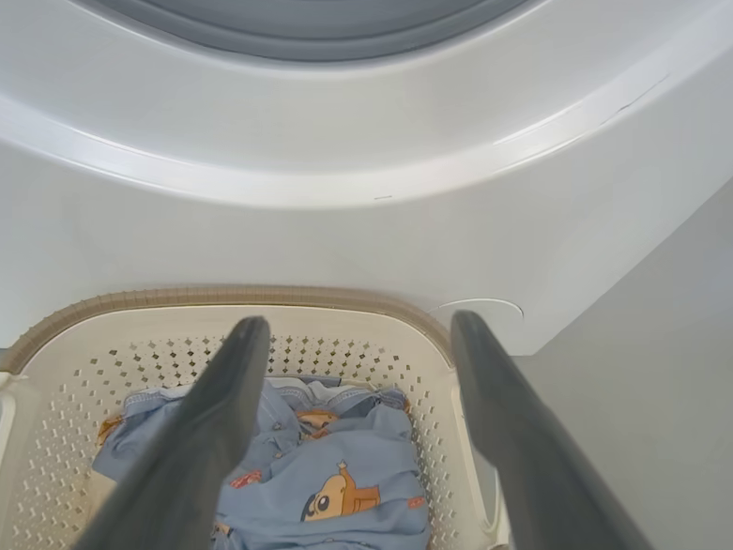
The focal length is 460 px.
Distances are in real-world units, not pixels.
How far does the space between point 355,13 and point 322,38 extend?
1.9cm

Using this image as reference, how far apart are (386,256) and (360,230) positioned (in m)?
0.04

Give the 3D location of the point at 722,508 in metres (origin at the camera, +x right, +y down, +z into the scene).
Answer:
(0.354, 0.233, 0.457)

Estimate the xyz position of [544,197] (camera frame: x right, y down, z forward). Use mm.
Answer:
(110, -48, 280)

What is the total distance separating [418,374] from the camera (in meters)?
0.36

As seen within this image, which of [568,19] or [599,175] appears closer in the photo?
[568,19]

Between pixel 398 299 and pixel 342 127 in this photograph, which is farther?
pixel 398 299

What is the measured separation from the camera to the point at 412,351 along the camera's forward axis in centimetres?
35.2

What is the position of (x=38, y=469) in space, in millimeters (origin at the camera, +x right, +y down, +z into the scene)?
(-199, 118, 283)

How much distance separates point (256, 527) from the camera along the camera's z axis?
0.28m

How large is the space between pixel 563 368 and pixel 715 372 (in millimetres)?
218

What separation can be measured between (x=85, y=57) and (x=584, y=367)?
529 mm

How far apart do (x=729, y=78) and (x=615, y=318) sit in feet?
1.34

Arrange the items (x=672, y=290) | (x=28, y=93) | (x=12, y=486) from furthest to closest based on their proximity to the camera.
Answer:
(x=672, y=290), (x=12, y=486), (x=28, y=93)

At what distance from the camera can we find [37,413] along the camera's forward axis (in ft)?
0.92

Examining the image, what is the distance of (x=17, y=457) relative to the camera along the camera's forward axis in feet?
0.86

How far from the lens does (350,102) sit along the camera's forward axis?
0.760 ft

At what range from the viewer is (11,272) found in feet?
0.94

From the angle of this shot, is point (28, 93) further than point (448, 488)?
No

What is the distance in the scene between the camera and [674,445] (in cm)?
48.6

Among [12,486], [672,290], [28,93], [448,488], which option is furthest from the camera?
[672,290]

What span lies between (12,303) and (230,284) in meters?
0.15

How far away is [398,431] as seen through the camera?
342 millimetres
